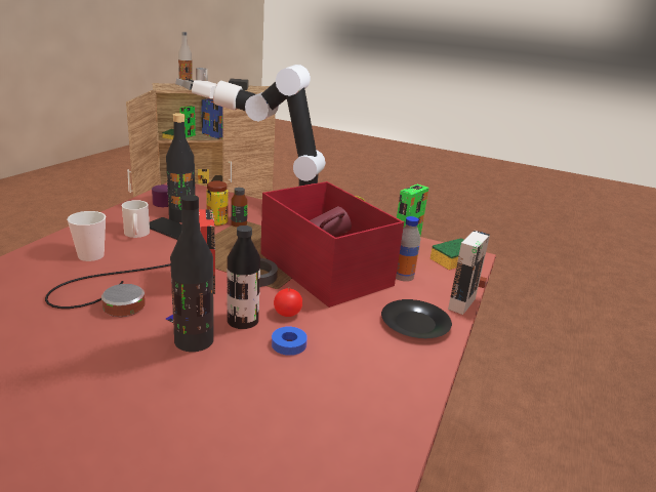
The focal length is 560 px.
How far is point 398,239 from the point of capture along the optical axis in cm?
129.9

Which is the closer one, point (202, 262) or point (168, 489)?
point (168, 489)

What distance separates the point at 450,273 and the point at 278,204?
0.48 meters

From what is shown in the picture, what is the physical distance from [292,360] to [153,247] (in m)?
0.58

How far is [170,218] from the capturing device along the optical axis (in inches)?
63.04

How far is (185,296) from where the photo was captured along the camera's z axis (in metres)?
1.02

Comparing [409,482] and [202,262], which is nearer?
[409,482]

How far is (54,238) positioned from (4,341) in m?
0.46

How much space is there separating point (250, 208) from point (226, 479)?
1.03 meters

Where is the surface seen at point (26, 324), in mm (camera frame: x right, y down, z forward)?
(-598, 155, 1106)

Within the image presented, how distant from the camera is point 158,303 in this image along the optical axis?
1210mm

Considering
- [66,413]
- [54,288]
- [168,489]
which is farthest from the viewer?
[54,288]

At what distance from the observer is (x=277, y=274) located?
134.5 centimetres

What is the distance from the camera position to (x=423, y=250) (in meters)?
1.56

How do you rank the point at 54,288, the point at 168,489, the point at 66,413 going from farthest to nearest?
1. the point at 54,288
2. the point at 66,413
3. the point at 168,489

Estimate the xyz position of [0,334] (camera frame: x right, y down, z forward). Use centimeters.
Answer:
(-62.8, 17.0, 107.0)

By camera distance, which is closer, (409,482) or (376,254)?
(409,482)

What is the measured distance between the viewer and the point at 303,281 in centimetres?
131.2

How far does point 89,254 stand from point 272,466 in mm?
770

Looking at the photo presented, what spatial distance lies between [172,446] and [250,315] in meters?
0.34

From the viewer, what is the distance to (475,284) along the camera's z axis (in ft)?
4.21

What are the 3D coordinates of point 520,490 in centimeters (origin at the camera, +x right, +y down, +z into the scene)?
(66.1, 84.1, 192.2)

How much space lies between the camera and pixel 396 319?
1223 mm
